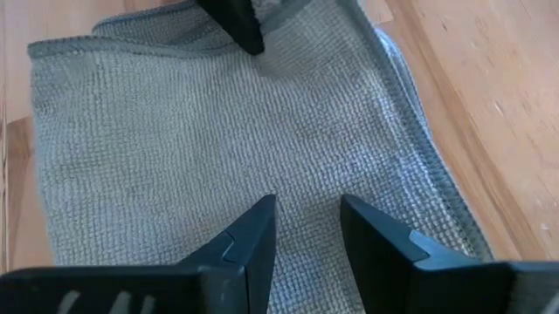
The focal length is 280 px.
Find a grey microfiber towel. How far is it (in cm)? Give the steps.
Location: (187, 126)
Opposite edges: (38, 172), (433, 145)
Apparent size = sqrt((433 - 38)^2 + (172 - 145)^2) = 396 px
True size: about 18.2 cm
Depth = focal length * true size / apparent size = 280 * 18.2 / 396 = 12.9 cm
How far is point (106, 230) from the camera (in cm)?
12.7
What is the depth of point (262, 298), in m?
0.077
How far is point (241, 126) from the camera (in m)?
0.132
